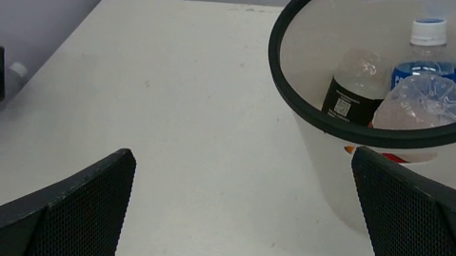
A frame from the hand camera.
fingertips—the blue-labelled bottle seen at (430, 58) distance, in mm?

283 mm

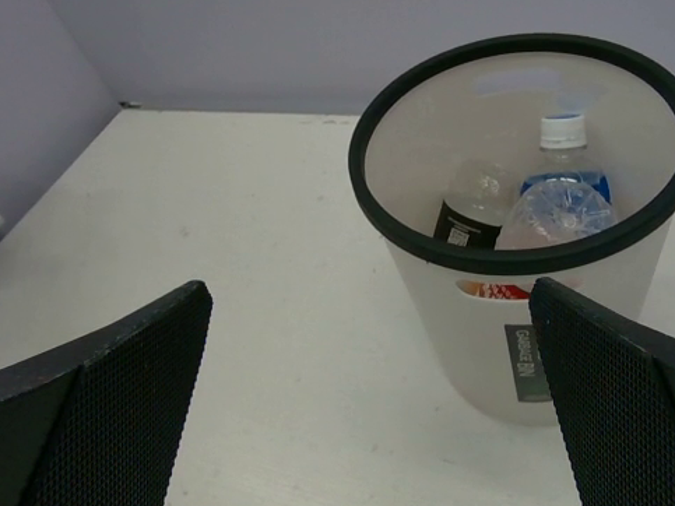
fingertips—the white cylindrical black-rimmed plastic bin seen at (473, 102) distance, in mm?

281 mm

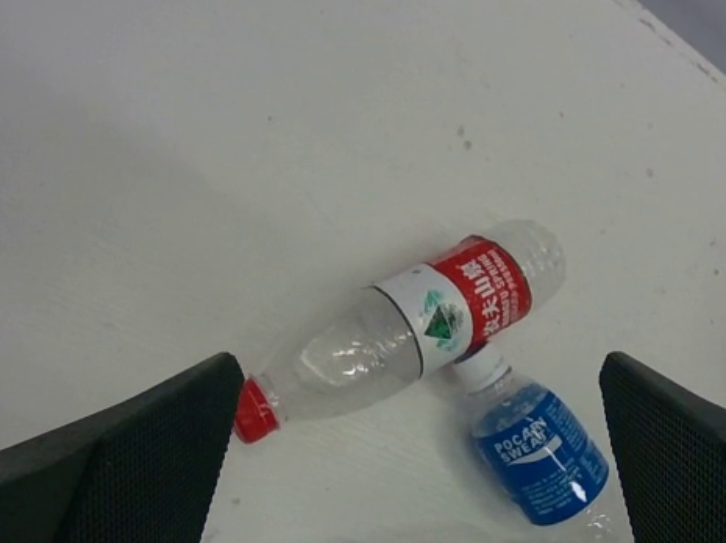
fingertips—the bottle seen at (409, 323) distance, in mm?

189 mm

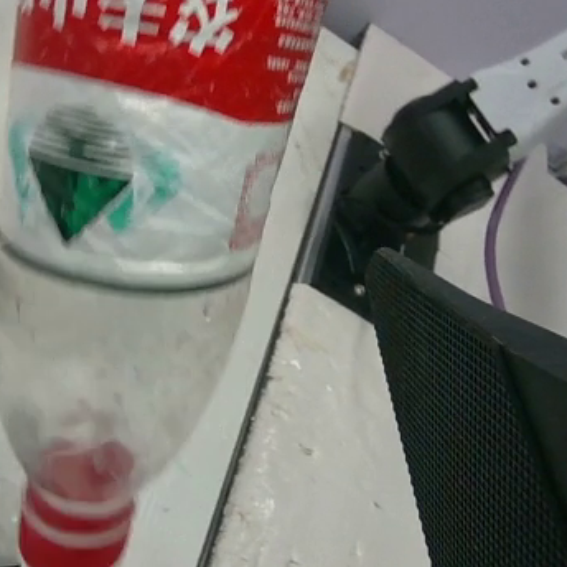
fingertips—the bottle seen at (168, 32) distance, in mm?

60 mm

